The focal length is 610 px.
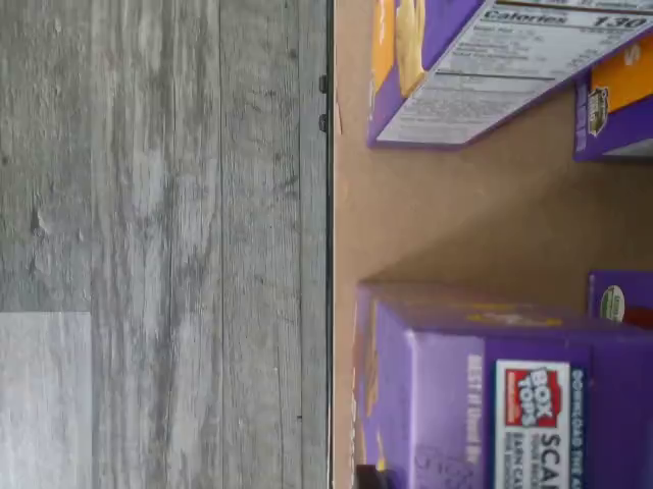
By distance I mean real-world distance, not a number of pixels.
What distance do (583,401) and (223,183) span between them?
0.949ft

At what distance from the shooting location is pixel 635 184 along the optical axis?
31.4cm

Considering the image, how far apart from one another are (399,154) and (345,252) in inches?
2.22

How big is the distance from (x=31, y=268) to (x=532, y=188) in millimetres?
285

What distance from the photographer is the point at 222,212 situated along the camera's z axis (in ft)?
1.220

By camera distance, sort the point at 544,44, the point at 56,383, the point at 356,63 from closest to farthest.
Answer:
the point at 544,44, the point at 356,63, the point at 56,383

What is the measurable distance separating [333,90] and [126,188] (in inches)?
5.56

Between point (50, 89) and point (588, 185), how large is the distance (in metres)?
0.305

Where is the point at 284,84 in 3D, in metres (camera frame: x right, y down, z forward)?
(-0.031, -0.104, 0.374)

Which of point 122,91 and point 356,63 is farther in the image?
point 122,91

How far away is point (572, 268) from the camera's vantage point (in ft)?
1.028

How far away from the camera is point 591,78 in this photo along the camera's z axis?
0.293 metres

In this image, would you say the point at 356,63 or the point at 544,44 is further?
the point at 356,63

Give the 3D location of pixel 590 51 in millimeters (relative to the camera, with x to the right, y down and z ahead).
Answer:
(65, -52, 158)

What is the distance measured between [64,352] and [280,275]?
133mm

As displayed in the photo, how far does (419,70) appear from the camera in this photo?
0.183 metres

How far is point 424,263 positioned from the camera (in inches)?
12.22

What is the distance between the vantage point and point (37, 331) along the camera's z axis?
36.2 cm

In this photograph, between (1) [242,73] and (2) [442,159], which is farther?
(1) [242,73]

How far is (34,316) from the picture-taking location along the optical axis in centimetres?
36.2

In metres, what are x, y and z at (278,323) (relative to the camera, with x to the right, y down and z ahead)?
(-0.035, 0.041, 0.375)

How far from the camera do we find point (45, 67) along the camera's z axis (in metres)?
0.362

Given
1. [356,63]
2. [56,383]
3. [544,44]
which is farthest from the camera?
[56,383]
